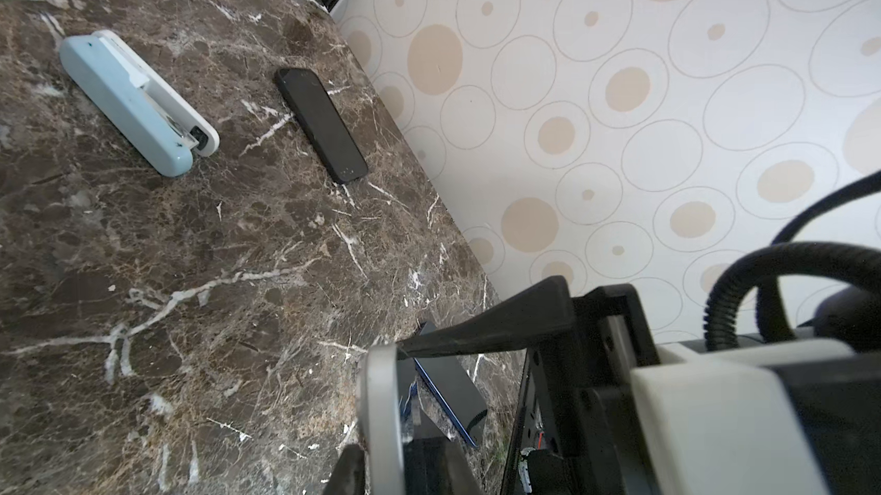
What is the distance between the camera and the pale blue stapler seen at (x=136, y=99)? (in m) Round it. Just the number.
0.26
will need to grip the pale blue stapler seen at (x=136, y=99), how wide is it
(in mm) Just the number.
48
